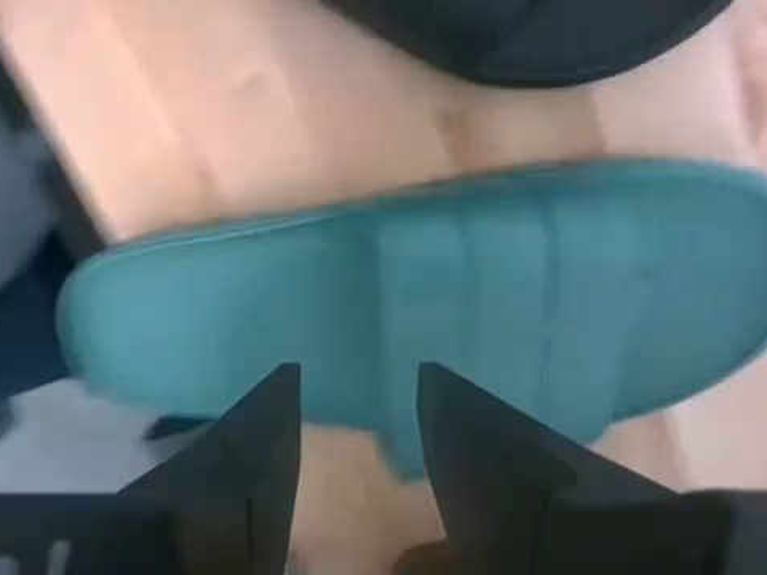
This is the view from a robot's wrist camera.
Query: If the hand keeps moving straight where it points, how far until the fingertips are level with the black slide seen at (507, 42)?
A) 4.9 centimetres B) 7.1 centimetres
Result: B)
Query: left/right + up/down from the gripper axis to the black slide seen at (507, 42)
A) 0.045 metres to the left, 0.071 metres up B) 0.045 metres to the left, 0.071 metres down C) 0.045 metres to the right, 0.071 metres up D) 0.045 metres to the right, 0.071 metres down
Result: C)
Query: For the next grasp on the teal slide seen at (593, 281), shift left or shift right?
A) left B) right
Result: B)
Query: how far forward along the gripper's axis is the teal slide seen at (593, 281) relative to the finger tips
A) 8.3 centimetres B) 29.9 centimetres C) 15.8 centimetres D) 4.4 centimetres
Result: D)
